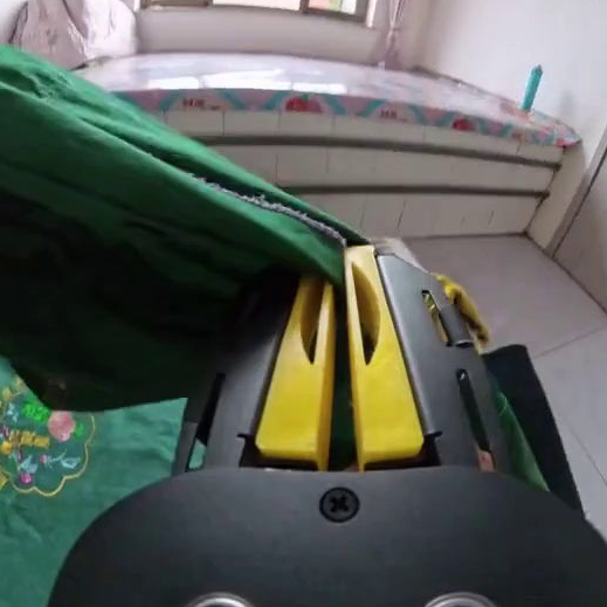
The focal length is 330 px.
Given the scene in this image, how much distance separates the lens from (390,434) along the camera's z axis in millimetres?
64

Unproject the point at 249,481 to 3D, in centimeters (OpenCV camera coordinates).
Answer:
(-1.0, 3.1, 5.4)

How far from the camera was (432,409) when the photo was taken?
6.6 centimetres

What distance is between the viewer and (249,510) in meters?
0.050

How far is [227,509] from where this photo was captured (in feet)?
0.166

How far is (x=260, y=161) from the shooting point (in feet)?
4.408

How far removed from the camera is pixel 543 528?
3.9 cm

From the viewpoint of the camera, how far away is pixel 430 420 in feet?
0.210

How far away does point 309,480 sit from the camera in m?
0.053

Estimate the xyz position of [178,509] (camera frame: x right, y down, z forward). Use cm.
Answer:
(-2.3, 3.6, 5.1)

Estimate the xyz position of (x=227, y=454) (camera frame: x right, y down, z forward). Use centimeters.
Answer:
(-1.6, 3.1, 6.5)

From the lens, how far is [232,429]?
69mm
